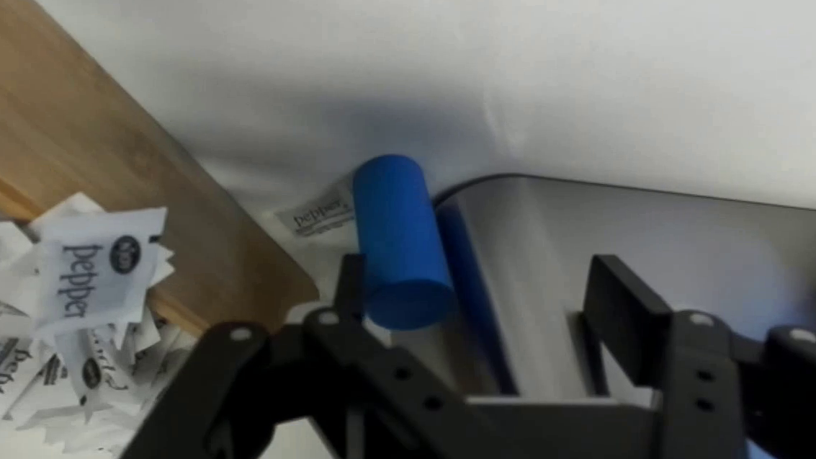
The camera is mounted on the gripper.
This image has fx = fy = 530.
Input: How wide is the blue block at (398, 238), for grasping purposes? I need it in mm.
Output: 27
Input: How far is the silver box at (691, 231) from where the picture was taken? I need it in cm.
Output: 22
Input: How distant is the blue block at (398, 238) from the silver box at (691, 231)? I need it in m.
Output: 0.13
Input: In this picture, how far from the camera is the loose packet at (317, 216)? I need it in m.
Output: 0.22
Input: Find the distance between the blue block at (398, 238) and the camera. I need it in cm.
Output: 17
